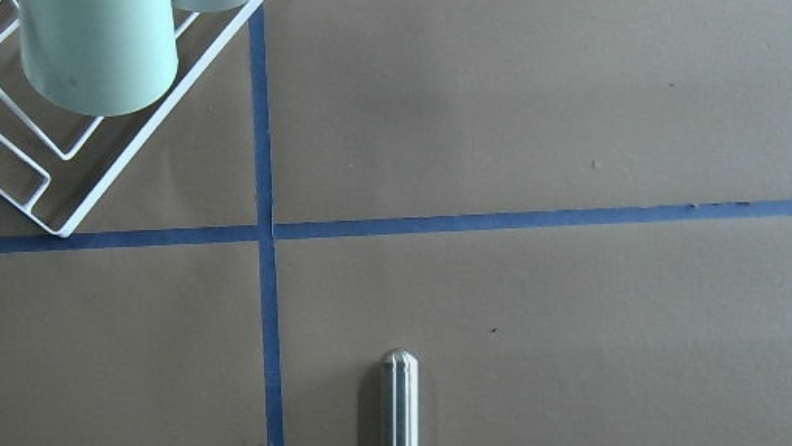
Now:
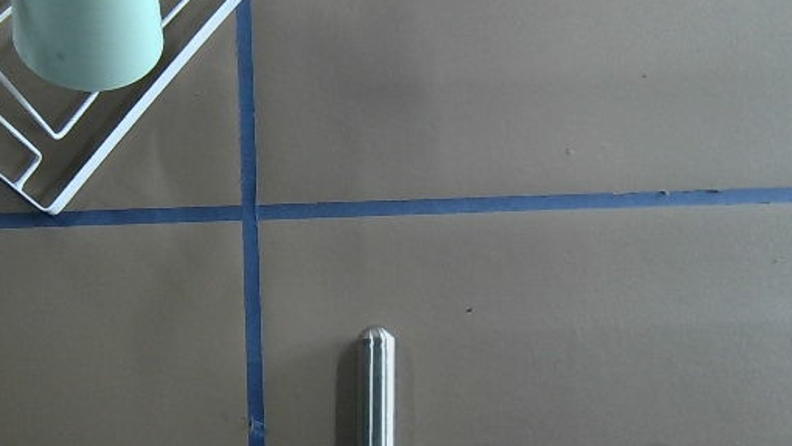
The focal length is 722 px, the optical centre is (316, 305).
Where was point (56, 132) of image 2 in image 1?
[65, 153]
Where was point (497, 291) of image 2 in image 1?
[522, 310]
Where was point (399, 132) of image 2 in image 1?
[419, 147]
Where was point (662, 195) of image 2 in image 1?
[691, 208]
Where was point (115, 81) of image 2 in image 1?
[128, 106]
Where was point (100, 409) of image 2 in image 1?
[115, 438]
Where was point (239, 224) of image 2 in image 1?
[255, 244]
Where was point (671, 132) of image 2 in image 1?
[700, 143]
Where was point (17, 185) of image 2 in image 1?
[26, 208]
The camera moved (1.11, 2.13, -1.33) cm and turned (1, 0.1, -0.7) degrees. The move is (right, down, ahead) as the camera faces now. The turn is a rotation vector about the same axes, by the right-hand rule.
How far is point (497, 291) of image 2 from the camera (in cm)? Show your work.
In image 1: (522, 310)
Lens distortion: small
Without the rotation = (522, 310) rotated by (-1, -0.1, 0.7) degrees = (521, 325)
Shift in y = 325 - 291 = 34 px
Pixels from centre = 325 - 305 = 20 px
Depth = (focal length * move down - pixels from centre * move ahead) / shift = (722 * 2.13 - 20 * (-1.33)) / 34 = (1537.86 - (-26.6)) / 34 = 1564.46 / 34 = 46.0 cm
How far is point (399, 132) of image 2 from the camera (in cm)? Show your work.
In image 1: (419, 147)
Lens distortion: small
Without the rotation = (419, 147) rotated by (-1, -0.1, 0.7) degrees = (419, 161)
Shift in y = 161 - 132 = 29 px
Pixels from centre = 161 - 305 = -144 px
Depth = (focal length * move down - pixels from centre * move ahead) / shift = (722 * 2.13 - (-144) * (-1.33)) / 29 = (1537.86 - 191.52) / 29 = 1346.34 / 29 = 46.4 cm
